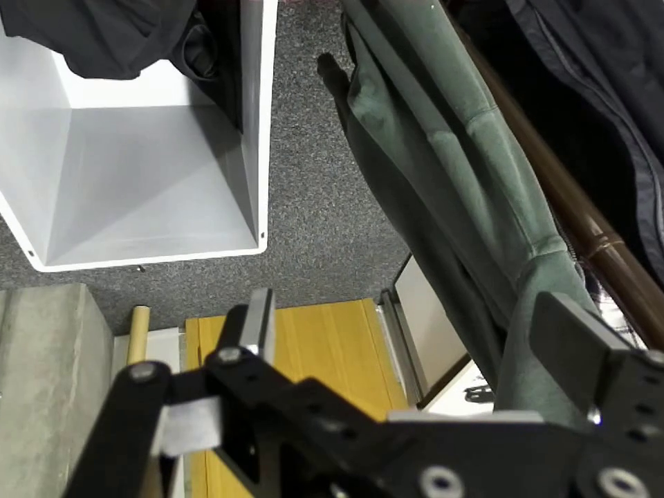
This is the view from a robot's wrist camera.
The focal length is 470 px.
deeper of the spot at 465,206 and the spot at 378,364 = spot at 378,364
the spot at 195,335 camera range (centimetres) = 245
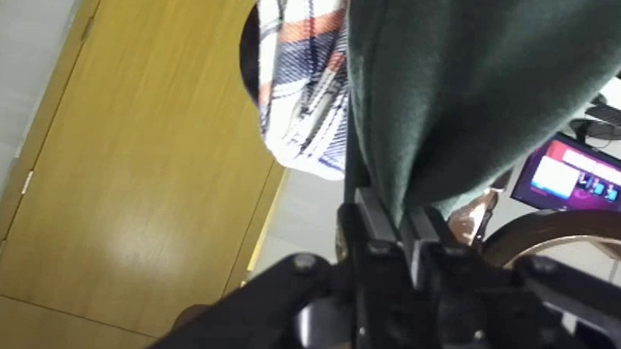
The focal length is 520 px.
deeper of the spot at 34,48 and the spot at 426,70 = spot at 34,48
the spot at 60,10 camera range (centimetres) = 208
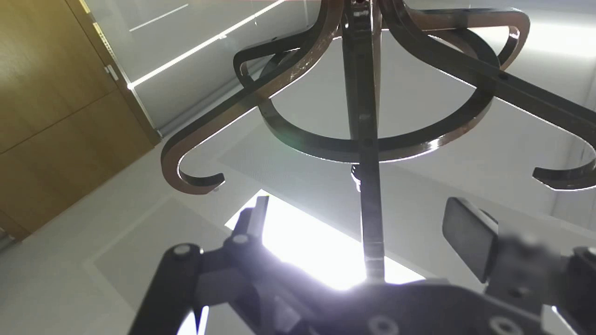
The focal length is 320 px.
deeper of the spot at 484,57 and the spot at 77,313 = spot at 77,313
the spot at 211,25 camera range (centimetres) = 262
